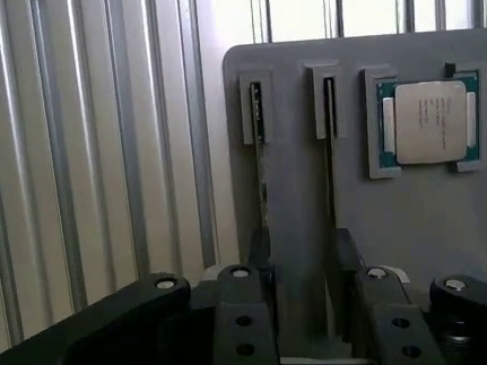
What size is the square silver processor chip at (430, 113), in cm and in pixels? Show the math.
Real size ≈ 4.3 cm
Opposite edges: (430, 82), (432, 163)
Size in pixels = √((432 − 430)² + (163 − 82)²) = 81 px
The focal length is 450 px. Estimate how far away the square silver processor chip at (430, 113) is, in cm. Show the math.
Distance from the camera = focal length × real size / size in pixels = 450 × 4.3 / 81 = 23.9 cm
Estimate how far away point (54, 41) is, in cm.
24.4
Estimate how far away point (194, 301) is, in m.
0.10
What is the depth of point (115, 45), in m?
0.25
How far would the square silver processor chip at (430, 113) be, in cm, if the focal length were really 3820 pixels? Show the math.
Distance from the camera = focal length × real size / size in pixels = 3820 × 4.3 / 81 = 202.8 cm
